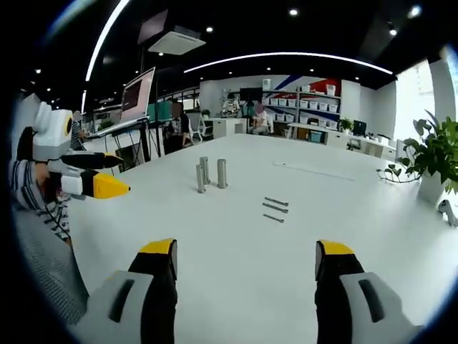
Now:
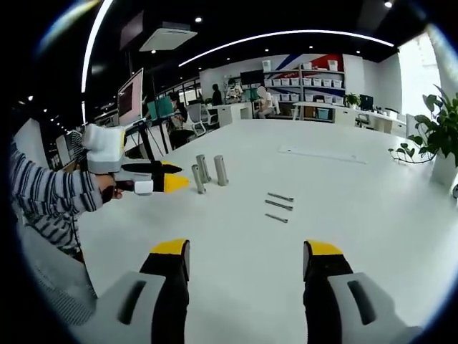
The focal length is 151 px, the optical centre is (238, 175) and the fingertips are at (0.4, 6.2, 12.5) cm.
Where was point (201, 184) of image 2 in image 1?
[202, 184]
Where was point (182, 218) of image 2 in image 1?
[181, 213]
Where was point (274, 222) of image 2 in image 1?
[271, 222]
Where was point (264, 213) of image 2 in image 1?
[262, 214]
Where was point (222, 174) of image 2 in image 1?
[222, 177]
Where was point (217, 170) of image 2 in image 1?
[219, 172]
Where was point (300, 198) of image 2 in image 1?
[294, 205]
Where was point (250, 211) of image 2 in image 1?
[249, 211]
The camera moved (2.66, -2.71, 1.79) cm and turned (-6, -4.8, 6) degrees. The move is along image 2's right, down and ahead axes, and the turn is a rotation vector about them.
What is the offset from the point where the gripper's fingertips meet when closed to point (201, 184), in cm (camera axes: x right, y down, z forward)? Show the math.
In image 1: (202, 184)
Lens distortion: small
With the camera's turn undone = (202, 184) rotated by (6, 4.8, -6) degrees = (215, 171)
Shift in x = 215 - 201 = 14 px
Pixels from centre = 215 - 238 = -23 px
Depth = (focal length * move right - pixels from centre * move ahead) / shift = (151 * 2.66 - (-23) * 1.79) / 14 = (401.66 - (-41.17)) / 14 = 442.83 / 14 = 31.6 cm
Right of the camera = (x - centre x) * depth / focal length = (201 - 238) * 31.6 / 151 = -7.7 cm
Down from the camera = (y - centre y) * depth / focal length = (184 - 175) * 31.6 / 151 = 1.9 cm
From the fingertips = (right, down, depth) - fingertips = (-7.7, 1.9, 31.6) - (0.4, 6.2, 12.5) = (-8.1, -4.3, 19.1) cm
Is that point where the fingertips would close? no
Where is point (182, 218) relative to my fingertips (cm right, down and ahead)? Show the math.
In image 1: (181, 213)
Lens distortion: too large to triangulate
Depth ≈ 25.1 cm
Right of the camera ≈ -10.1 cm
Down from the camera ≈ 7.9 cm
From the fingertips = (right, down, depth) - fingertips = (-10.1, 7.9, 25.1) - (0.4, 6.2, 12.5) = (-10.5, 1.7, 12.6) cm
Is that point where the fingertips would close? no
